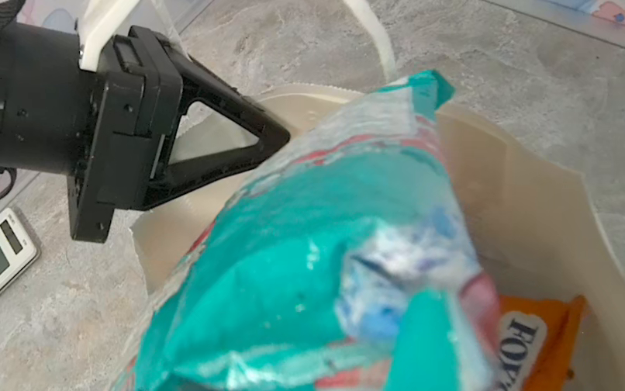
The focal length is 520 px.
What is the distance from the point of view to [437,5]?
0.61 meters

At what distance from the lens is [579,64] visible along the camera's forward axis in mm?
553

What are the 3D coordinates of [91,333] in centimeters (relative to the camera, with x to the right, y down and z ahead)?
(-21.0, 12.4, 47.5)

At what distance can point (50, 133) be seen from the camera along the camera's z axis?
0.588 feet

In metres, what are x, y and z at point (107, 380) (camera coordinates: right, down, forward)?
(-0.183, 0.155, 0.454)

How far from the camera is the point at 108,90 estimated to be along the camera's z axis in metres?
0.16

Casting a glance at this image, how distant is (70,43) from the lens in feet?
0.62

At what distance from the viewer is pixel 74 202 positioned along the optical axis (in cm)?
18.1

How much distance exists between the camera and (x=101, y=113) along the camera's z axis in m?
0.16

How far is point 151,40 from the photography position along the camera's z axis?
0.21 m

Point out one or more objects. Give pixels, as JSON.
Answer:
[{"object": "teal snack pouch", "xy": [290, 309]}]

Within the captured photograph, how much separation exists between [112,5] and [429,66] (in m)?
0.44
